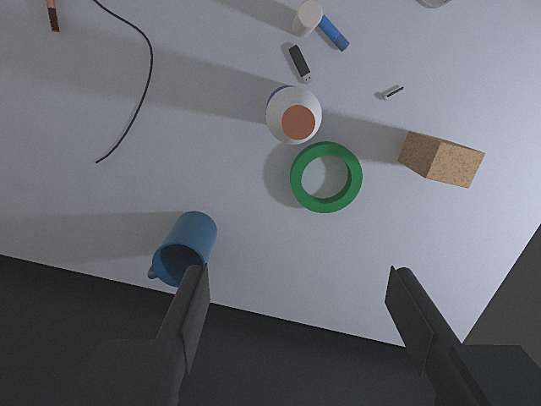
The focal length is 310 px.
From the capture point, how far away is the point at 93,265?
555mm

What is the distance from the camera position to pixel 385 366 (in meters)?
0.61

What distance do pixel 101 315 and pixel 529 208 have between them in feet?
2.41

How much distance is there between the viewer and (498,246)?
54.5 cm

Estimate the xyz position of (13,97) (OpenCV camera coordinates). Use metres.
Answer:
(-0.371, -0.152, 0.453)

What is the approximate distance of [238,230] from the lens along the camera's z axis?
0.53 meters

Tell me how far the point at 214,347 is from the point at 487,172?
0.53 m

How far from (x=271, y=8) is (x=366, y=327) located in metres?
0.56

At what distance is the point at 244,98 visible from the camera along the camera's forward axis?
0.46 metres

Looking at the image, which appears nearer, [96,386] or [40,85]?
[96,386]

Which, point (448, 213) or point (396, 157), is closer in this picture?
point (396, 157)

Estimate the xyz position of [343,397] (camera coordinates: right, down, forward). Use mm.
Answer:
(120, 319, 518)

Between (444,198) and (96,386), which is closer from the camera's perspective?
(96,386)

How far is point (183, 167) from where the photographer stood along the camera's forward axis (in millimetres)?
492

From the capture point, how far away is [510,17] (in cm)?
42.0

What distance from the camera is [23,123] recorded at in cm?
46.6

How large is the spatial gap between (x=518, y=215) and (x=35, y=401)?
749 millimetres
